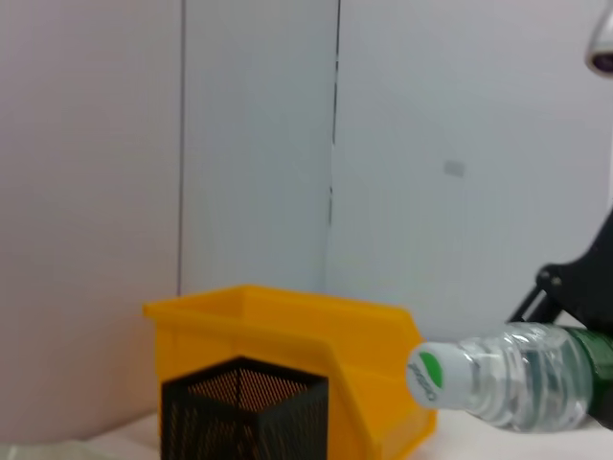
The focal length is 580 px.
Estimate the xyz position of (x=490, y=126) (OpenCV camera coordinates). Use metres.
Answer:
(0.269, -0.149, 0.828)

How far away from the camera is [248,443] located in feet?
0.975

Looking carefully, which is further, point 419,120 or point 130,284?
point 419,120

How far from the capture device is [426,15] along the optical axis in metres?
0.864

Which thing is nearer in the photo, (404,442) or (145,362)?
(404,442)

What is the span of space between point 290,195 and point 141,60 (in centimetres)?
32.8

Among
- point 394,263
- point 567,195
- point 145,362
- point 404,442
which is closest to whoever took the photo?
point 404,442

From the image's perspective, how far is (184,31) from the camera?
1.922ft

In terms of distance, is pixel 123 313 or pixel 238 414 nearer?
pixel 238 414

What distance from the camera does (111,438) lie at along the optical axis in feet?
1.678

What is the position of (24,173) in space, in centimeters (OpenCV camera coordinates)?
(-20.4, -4.3, 43.6)

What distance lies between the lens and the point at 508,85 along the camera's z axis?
81.6 centimetres

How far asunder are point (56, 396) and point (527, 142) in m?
0.659

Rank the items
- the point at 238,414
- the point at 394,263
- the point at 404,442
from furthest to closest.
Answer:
1. the point at 394,263
2. the point at 404,442
3. the point at 238,414

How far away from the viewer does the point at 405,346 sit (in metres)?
0.498

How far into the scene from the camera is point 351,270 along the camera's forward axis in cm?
94.2

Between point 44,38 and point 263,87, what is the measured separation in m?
0.325

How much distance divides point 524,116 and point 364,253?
0.307m

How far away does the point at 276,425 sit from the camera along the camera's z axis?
305mm

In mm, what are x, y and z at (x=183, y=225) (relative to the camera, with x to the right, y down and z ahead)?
(-120, -7, 600)

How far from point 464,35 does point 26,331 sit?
0.690 metres

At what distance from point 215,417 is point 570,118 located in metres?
0.672

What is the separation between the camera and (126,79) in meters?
0.518
